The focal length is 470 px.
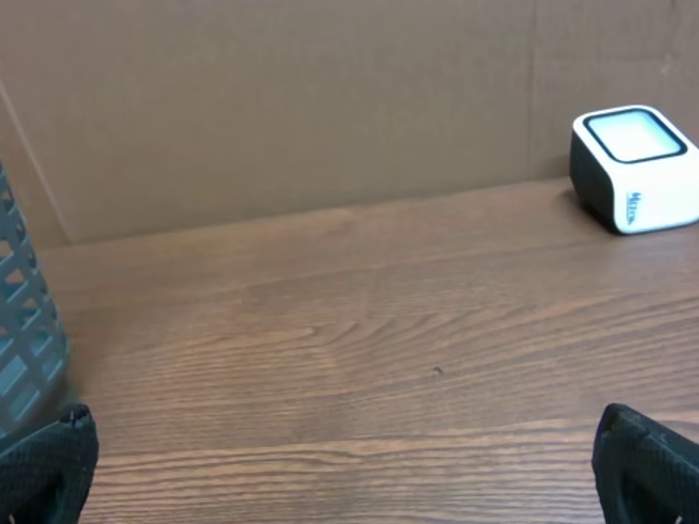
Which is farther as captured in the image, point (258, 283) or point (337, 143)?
point (337, 143)

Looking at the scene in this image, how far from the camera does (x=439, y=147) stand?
0.605 metres

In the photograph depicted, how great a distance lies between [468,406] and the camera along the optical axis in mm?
310

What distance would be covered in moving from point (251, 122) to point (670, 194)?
468 millimetres

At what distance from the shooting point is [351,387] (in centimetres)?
34.1

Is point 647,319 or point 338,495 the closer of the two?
point 338,495

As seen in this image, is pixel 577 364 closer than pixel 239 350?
Yes

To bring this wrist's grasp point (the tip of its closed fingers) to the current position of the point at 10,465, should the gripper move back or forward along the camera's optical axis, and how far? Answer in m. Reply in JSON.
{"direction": "back", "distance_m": 0.026}

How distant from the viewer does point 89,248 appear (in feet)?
2.150

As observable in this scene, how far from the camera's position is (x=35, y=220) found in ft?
2.297

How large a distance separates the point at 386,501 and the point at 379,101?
1.509 feet

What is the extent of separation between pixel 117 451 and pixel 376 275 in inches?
10.47

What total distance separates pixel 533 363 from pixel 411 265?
0.557 ft

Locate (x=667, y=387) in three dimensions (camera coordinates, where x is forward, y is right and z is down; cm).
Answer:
(29.8, 19.9, 7.9)

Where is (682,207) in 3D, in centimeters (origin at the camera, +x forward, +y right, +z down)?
(44.6, 31.1, -5.1)

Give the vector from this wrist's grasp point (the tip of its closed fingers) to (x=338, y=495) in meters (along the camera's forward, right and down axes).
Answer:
(0.173, -0.003, 0.099)

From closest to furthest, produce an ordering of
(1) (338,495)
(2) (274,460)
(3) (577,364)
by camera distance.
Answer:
(1) (338,495), (2) (274,460), (3) (577,364)

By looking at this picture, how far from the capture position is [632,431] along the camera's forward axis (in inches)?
3.06

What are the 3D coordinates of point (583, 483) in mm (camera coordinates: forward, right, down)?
(87, 43, 41)

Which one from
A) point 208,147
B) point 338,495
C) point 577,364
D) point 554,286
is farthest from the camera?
point 208,147

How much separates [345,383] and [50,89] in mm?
560

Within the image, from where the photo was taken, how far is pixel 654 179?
43.5 cm

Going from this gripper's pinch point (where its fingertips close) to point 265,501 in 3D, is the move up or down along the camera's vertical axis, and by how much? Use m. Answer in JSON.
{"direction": "down", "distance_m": 0.105}

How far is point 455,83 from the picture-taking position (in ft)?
1.858

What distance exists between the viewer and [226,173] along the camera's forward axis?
0.640 meters

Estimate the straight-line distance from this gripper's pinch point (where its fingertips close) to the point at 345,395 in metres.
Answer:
0.248

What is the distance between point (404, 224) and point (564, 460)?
33.3 cm
